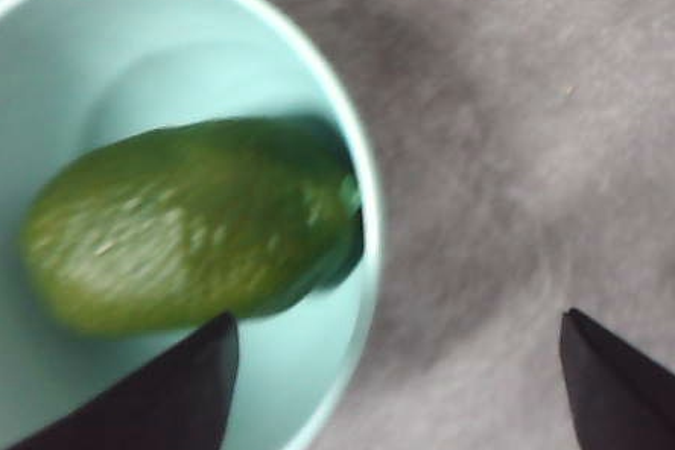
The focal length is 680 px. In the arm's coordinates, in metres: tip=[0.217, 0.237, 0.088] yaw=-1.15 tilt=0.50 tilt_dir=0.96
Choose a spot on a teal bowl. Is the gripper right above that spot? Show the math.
Teal bowl: at (102, 50)
Where the gripper would land: (463, 291)
Offset right in the image ≈ -0.088 m
Offset up in the image ≈ 0.061 m
Image right, in the arm's axes = (cos(yaw), sin(yaw)) = (cos(-1.15), sin(-1.15)) = (0.408, -0.913)
Image up, in the arm's axes = (-sin(yaw), cos(yaw)) = (0.913, 0.408)
Move = offset right × image right + offset up × image up = -0.088 × (0.408, -0.913) + 0.061 × (0.913, 0.408) = (0.020, 0.105) m
Target = tip + move = (0.217, 0.237) + (0.020, 0.105) = (0.237, 0.342) m
Distance to move = √(0.020² + 0.105²) = 0.107 m
Lined up (within 0.02 m)? 0.107 ≥ 0.02, so no
